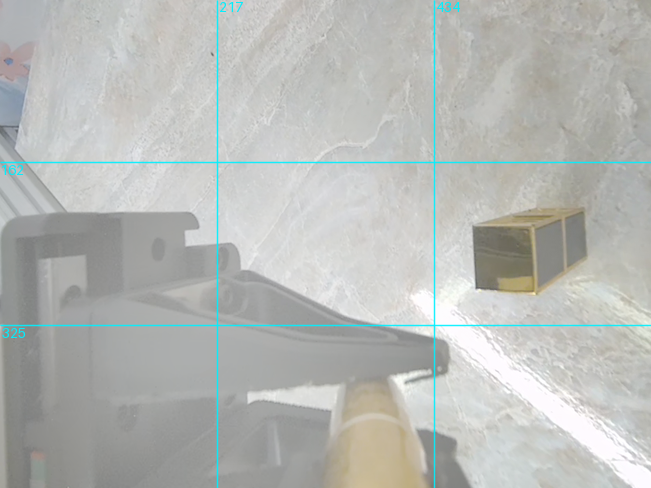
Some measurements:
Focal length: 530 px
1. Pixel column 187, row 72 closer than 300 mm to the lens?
No.
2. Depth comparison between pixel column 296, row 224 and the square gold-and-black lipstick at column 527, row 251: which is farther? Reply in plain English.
Pixel column 296, row 224, I'd say.
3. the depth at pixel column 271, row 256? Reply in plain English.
That's 360 mm.
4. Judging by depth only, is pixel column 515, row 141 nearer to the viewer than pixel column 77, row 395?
No.
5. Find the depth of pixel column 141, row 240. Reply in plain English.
About 156 mm.
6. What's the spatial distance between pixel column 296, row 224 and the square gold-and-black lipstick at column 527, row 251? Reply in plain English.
Approximately 190 mm.
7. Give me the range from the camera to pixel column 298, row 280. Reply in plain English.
It's roughly 347 mm from the lens.
